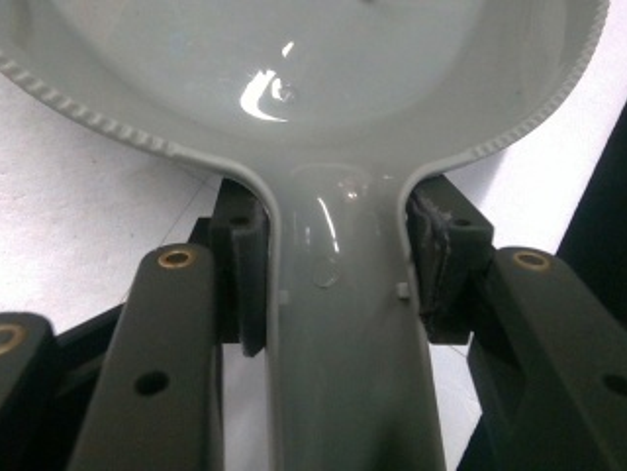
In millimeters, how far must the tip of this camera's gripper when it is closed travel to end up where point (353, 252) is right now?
19

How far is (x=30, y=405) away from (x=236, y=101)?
8.4 centimetres

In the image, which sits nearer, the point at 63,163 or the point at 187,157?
the point at 187,157

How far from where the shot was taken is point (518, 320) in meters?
0.067

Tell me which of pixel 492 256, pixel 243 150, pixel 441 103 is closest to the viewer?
pixel 492 256

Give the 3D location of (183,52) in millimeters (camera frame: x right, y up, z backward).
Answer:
(-34, 48, -110)

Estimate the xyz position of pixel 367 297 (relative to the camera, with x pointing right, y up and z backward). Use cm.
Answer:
(1.1, -1.3, -8.9)

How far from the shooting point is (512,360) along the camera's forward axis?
0.222 feet

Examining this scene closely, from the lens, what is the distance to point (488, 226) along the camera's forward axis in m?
0.079

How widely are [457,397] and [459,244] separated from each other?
0.071 metres

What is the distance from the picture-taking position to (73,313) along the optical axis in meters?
0.107

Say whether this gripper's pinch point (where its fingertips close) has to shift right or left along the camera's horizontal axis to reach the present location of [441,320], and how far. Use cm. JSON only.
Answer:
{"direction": "right", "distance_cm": 2.4}

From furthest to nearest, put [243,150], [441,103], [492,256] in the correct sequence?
[441,103] > [243,150] > [492,256]

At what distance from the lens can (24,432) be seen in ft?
0.174

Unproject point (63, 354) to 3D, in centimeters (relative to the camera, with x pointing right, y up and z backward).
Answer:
(-4.0, -1.9, -6.6)

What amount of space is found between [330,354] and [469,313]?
0.029 metres

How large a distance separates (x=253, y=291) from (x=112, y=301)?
0.163 ft

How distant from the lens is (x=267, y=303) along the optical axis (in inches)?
3.37

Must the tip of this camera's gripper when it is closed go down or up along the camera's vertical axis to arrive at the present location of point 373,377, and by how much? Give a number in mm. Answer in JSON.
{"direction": "down", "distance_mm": 33}

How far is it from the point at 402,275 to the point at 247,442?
0.063 metres

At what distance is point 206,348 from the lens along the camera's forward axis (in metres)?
0.058

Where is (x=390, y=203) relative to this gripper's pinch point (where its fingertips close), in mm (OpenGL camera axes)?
(16, 3, 12)

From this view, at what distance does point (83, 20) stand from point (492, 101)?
11.0 centimetres

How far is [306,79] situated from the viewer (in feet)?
0.390

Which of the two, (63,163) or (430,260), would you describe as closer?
(430,260)

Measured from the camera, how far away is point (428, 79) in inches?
5.08

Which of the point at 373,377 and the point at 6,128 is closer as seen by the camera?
the point at 373,377
